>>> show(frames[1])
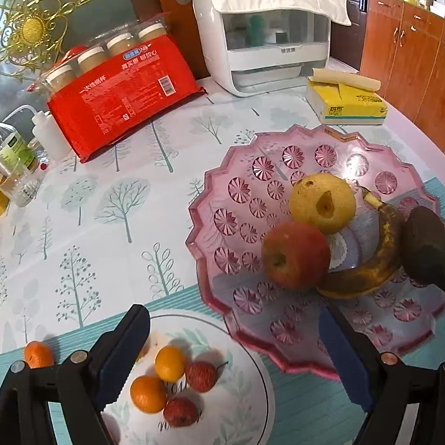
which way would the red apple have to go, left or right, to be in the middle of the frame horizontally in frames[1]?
left
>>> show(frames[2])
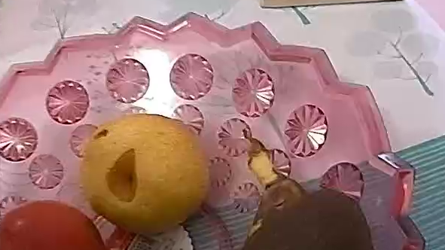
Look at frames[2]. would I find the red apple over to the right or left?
left
